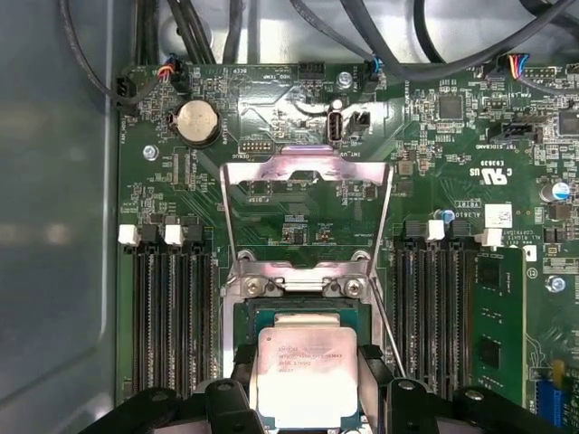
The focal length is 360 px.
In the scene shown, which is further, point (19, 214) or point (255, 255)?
point (255, 255)

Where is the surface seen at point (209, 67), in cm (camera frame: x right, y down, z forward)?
(-3.8, -7.6, 17.6)

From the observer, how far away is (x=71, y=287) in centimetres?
14.2

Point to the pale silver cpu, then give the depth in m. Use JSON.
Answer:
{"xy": [307, 374], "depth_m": 0.154}

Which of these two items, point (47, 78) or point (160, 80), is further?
point (160, 80)

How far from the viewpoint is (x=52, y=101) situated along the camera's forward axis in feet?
0.427

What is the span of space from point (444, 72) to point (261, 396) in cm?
16.8

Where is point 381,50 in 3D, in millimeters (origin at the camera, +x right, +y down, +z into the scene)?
(38, -69, 144)

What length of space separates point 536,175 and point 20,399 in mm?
230

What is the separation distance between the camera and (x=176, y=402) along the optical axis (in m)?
0.103

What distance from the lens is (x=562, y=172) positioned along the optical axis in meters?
0.172

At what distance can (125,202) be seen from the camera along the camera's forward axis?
6.85 inches

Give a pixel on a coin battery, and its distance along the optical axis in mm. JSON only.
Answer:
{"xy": [198, 123], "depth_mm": 169}

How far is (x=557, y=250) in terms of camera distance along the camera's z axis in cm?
17.0

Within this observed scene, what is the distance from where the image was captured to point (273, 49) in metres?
0.190

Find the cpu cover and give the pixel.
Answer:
(308, 165)

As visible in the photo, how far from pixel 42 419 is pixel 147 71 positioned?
0.504 ft

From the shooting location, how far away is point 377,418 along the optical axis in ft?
0.371

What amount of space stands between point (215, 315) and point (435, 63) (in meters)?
0.161

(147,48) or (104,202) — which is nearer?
(104,202)
